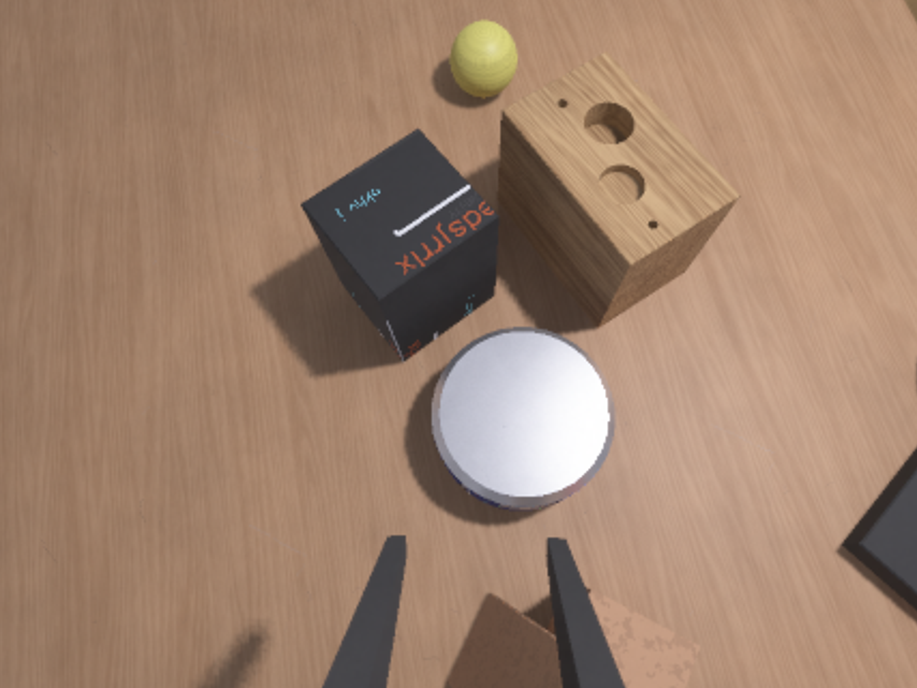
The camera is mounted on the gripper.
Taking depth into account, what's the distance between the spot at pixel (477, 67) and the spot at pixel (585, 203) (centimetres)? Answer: Approximately 13.2 centimetres.
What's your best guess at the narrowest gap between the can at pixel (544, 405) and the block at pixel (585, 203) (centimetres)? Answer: Approximately 2.6 centimetres.
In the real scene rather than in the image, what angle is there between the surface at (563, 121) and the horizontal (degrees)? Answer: Approximately 0 degrees.
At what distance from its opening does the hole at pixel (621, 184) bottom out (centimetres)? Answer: Approximately 0.5 centimetres.
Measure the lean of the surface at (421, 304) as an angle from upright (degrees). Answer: Approximately 0 degrees.
